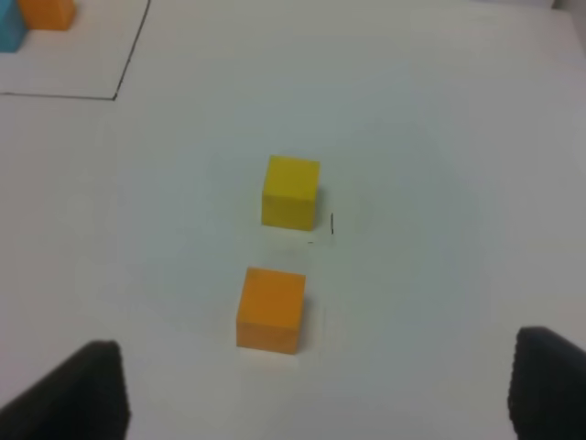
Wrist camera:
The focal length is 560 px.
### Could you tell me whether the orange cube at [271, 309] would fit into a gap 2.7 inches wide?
Yes.

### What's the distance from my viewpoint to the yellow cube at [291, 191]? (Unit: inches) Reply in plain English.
The yellow cube at [291, 191] sits 17 inches from the camera.

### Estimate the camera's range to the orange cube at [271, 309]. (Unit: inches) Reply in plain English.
The range from the camera to the orange cube at [271, 309] is 14 inches.

